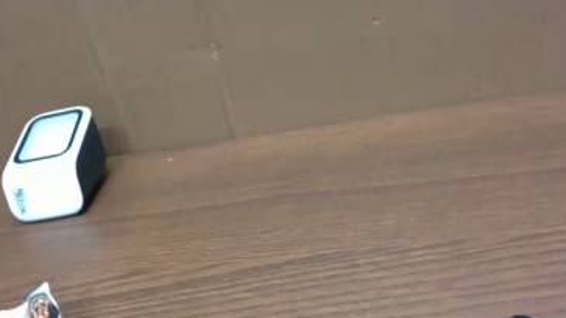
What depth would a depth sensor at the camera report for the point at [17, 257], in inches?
Roughly 19.6 inches.
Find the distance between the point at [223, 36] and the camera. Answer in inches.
The camera is 23.5 inches from the point at [223, 36].
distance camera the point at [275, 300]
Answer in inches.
The depth is 14.6 inches.
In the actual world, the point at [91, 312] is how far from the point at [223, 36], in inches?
Close to 13.6 inches.
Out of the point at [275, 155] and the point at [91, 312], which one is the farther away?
That would be the point at [275, 155].
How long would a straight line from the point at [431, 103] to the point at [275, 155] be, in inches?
Around 7.7 inches.
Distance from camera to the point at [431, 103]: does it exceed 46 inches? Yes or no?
No
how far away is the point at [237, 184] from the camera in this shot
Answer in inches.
Looks like 21.2 inches.
